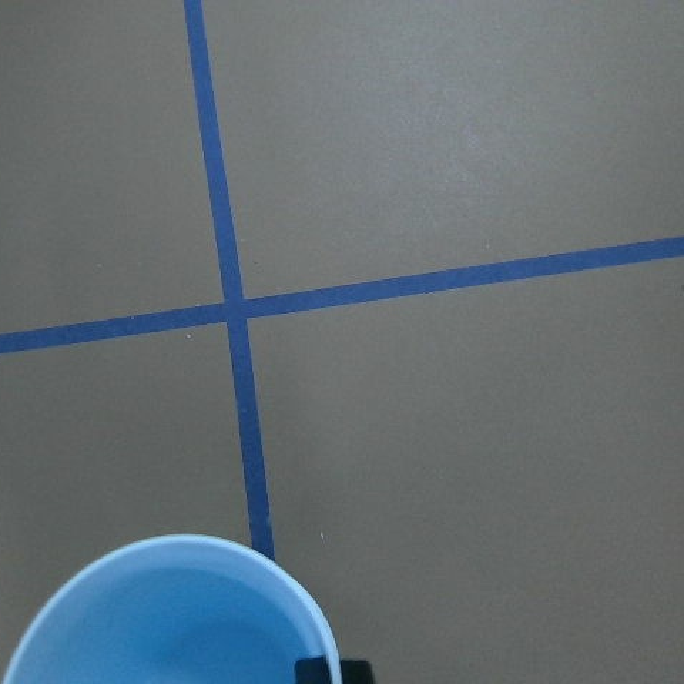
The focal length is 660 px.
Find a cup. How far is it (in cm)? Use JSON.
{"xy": [178, 609], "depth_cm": 21.4}
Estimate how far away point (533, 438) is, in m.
0.305
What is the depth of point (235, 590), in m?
0.210
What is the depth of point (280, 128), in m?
0.352
